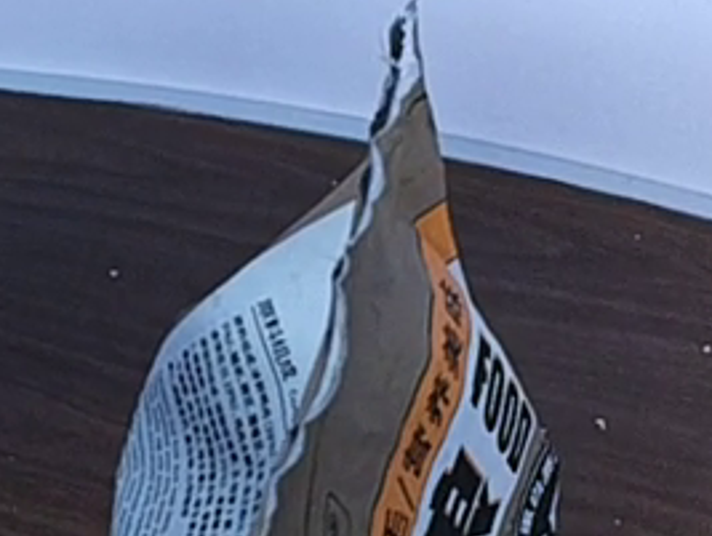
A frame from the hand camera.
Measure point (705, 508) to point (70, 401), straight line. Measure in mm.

My estimate is 337 mm.

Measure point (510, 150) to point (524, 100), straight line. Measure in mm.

My estimate is 37 mm.

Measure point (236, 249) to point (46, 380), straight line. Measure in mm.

My estimate is 132 mm.

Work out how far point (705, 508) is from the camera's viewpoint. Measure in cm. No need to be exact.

Close to 44 cm.

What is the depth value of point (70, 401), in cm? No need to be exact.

Around 45 cm.

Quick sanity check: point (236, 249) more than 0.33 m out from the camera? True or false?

True.

